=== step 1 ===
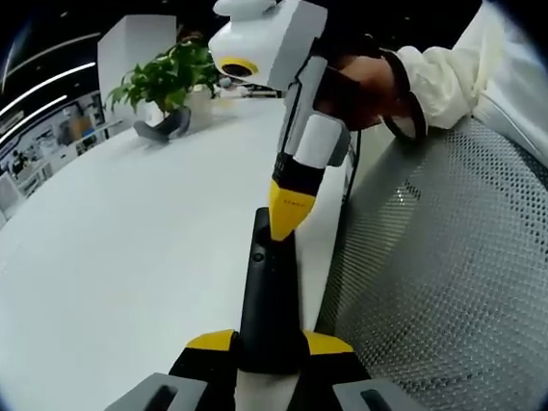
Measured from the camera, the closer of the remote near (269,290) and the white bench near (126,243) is the remote.
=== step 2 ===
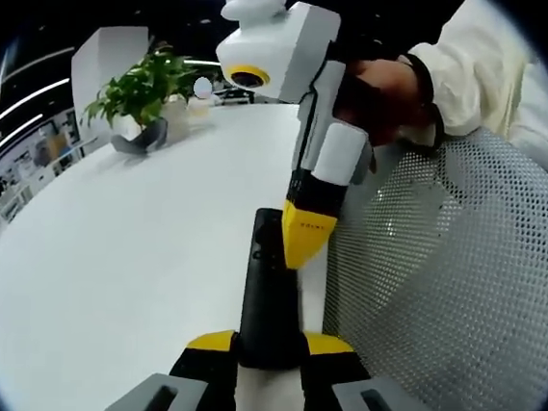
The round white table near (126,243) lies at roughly 18.9 centimetres from the camera.
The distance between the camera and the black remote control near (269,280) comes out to 12.6 centimetres.
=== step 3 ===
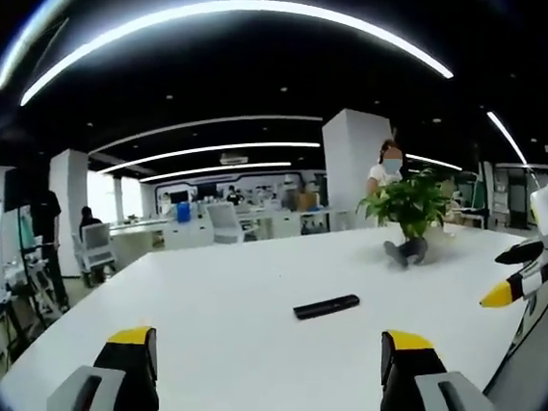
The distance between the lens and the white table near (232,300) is 46.2 centimetres.
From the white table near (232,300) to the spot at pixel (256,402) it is 31.0 centimetres.
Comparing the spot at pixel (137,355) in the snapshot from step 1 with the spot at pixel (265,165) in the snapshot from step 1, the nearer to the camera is the spot at pixel (137,355) in the snapshot from step 1.
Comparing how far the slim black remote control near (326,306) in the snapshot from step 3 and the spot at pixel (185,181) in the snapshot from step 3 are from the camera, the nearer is the slim black remote control near (326,306) in the snapshot from step 3.
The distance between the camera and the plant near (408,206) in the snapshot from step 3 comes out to 60.5 centimetres.
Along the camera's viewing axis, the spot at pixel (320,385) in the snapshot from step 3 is 18.4 centimetres out.
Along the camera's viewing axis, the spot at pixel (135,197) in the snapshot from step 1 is 25.8 centimetres out.
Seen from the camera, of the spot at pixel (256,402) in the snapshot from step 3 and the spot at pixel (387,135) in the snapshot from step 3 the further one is the spot at pixel (387,135) in the snapshot from step 3.
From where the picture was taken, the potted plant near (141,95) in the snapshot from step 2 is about 42.2 centimetres away.
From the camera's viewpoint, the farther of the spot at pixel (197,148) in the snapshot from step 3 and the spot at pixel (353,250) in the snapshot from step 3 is the spot at pixel (197,148) in the snapshot from step 3.
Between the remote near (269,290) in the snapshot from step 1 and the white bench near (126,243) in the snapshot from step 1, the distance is 17.1 centimetres.
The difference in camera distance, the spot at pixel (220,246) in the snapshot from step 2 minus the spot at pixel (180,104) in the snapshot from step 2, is -32.8 centimetres.
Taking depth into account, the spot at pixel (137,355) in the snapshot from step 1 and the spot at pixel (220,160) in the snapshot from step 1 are 31.8 centimetres apart.
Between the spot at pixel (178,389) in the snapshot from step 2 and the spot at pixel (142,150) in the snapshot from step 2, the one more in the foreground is the spot at pixel (178,389) in the snapshot from step 2.
